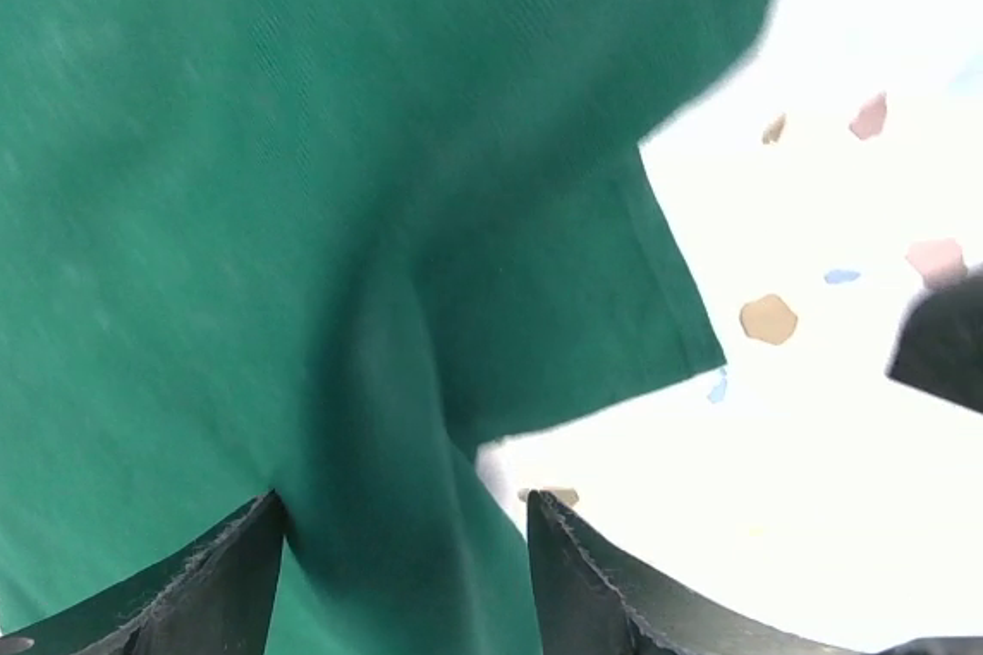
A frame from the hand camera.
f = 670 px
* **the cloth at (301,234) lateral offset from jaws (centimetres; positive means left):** 2.2
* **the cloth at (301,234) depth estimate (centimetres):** 14.4
